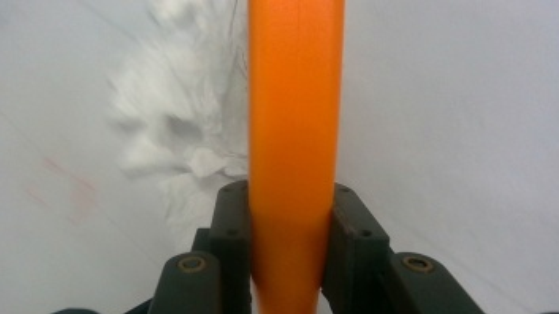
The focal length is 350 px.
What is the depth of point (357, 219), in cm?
8.3
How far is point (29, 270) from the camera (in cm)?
19.5
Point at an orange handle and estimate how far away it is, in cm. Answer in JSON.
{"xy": [293, 26], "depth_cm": 7.6}
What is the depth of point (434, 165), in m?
0.159
